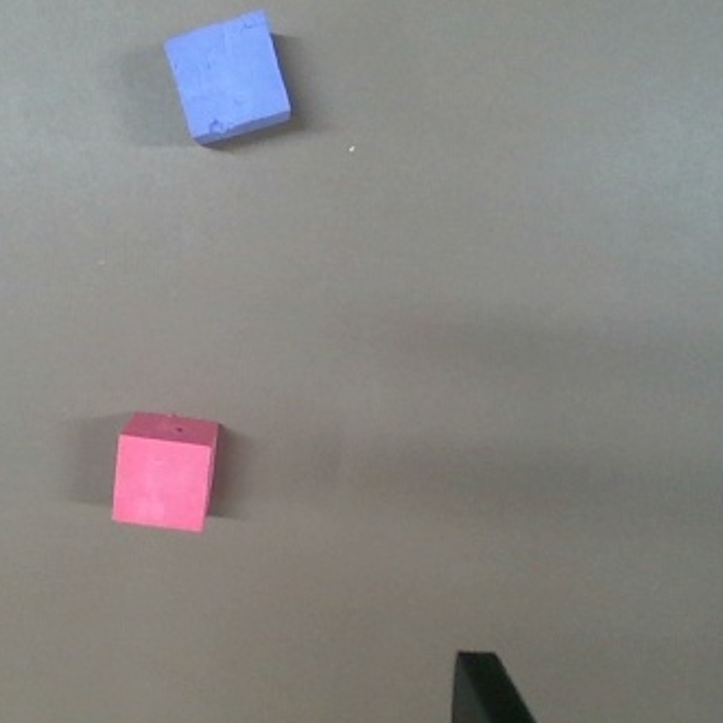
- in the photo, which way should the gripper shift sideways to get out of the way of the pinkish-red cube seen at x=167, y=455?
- right
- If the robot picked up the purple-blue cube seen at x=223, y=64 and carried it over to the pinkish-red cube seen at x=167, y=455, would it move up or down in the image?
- down
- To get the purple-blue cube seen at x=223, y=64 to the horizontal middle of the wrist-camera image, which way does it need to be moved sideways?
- right
